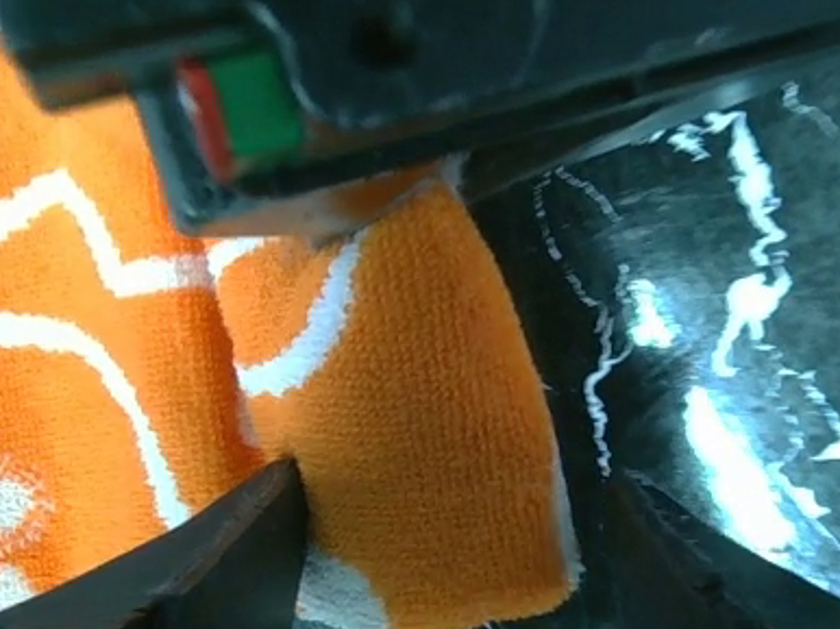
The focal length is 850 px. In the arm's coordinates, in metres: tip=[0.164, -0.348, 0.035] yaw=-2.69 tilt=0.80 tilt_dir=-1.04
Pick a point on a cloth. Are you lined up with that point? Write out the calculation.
Cloth: at (31, 373)
Spot straight below the gripper: (455, 496)
Offset right in the image: about -0.083 m
Offset up in the image: about 0.020 m
Image right, in the arm's axes = (cos(yaw), sin(yaw)) = (cos(-2.69), sin(-2.69)) = (-0.900, -0.436)
Image up, in the arm's axes = (-sin(yaw), cos(yaw)) = (0.436, -0.900)
Move = offset right * image right + offset up * image up = -0.083 * (-0.900, -0.436) + 0.020 * (0.436, -0.900) = (0.083, 0.018) m
Target = tip + move = (0.164, -0.348) + (0.083, 0.018) = (0.247, -0.330) m
Distance to move = sqrt(0.083^2 + 0.018^2) = 0.085 m
Lined up (within 0.02 m)? 0.085 >= 0.02, so no
